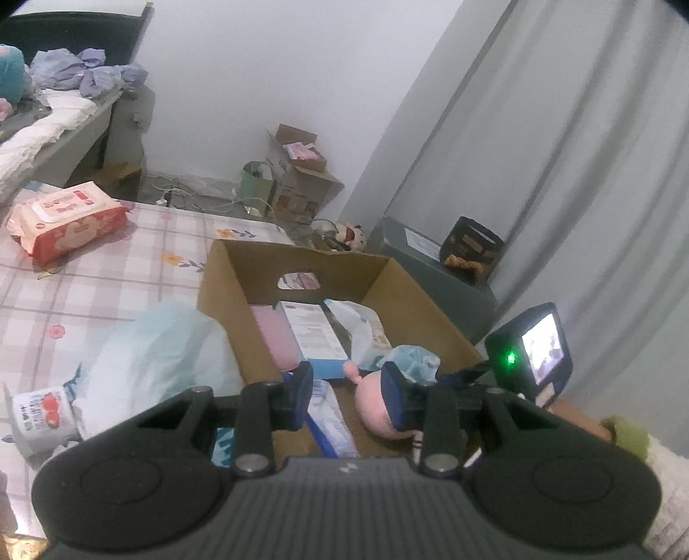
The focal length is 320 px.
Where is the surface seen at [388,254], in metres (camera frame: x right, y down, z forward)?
(0.135, -0.132, 1.134)

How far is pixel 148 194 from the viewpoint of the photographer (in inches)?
50.60

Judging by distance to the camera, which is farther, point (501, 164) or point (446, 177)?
point (446, 177)

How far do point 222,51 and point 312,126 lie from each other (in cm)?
75.0

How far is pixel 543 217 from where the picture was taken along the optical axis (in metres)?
1.122

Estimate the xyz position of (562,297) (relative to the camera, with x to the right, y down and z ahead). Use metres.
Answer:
(0.801, 0.020, 1.023)

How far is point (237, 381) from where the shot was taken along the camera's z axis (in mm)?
213

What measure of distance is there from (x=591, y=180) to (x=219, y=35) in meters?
1.874

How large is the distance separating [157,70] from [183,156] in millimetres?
562

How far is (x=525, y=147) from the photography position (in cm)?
117.9

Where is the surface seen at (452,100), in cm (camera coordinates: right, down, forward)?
(54.7, -102.8, 144.2)

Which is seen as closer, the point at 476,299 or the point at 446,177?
the point at 476,299

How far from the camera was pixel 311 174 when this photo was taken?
1.573 metres

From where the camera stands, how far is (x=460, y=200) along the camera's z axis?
1.456 meters

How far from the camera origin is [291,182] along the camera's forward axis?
1618 mm

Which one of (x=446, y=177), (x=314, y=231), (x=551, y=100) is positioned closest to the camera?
(x=551, y=100)

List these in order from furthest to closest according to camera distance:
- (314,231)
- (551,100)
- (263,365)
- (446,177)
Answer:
(314,231)
(446,177)
(551,100)
(263,365)

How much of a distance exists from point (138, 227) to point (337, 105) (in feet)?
5.450

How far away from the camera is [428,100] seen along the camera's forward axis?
138.8 cm

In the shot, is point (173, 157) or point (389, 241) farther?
point (173, 157)

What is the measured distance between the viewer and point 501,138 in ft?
4.157

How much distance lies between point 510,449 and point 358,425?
287 millimetres

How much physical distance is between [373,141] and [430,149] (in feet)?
1.077
